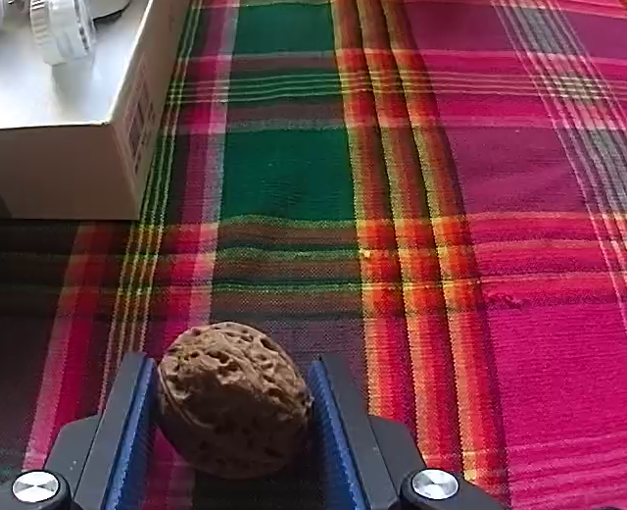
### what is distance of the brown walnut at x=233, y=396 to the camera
0.101 m.

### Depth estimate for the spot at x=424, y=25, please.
0.213 m.

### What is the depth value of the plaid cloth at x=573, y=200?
0.163 m.

